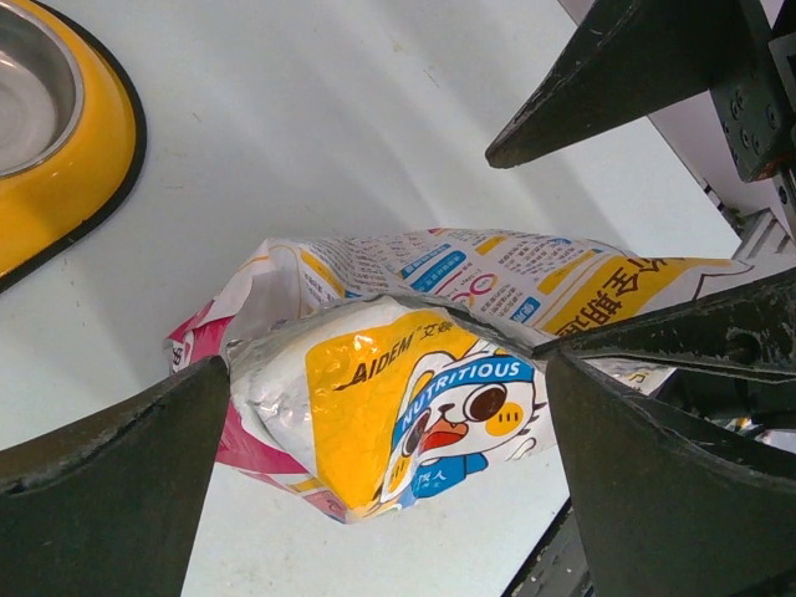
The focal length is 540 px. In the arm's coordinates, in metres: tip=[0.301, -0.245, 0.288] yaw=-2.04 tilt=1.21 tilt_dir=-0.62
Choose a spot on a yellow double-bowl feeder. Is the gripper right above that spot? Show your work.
Yellow double-bowl feeder: at (6, 129)
Going straight down, the gripper lands at: (342, 383)
Error right in the image: about -0.187 m
Error up in the image: about 0.199 m
Image right, in the arm's axes = (cos(yaw), sin(yaw)) = (cos(-2.04), sin(-2.04)) = (-0.452, -0.892)
Image up, in the arm's axes = (-sin(yaw), cos(yaw)) = (0.892, -0.452)
Move = error right * image right + error up * image up = -0.187 * (-0.452, -0.892) + 0.199 * (0.892, -0.452) = (0.262, 0.077) m
Goal = tip + move = (0.301, -0.245) + (0.262, 0.077) = (0.563, -0.168) m
Distance to move = sqrt(0.262^2 + 0.077^2) = 0.273 m
Lined up (within 0.02 m)? 0.273 >= 0.02, so no
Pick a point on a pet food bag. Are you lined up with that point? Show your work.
Pet food bag: at (391, 392)
Going straight down, the gripper lands at: (342, 383)
Error right in the image: about 0.027 m
Error up in the image: about 0.000 m
Image right, in the arm's axes = (cos(yaw), sin(yaw)) = (cos(-2.04), sin(-2.04)) = (-0.452, -0.892)
Image up, in the arm's axes = (-sin(yaw), cos(yaw)) = (0.892, -0.452)
Move = error right * image right + error up * image up = 0.027 * (-0.452, -0.892) + 0.000 * (0.892, -0.452) = (-0.012, -0.024) m
Goal = tip + move = (0.301, -0.245) + (-0.012, -0.024) = (0.289, -0.269) m
Distance to move = sqrt((-0.012)^2 + (-0.024)^2) = 0.027 m
Lined up (within 0.02 m)? 0.027 >= 0.02, so no
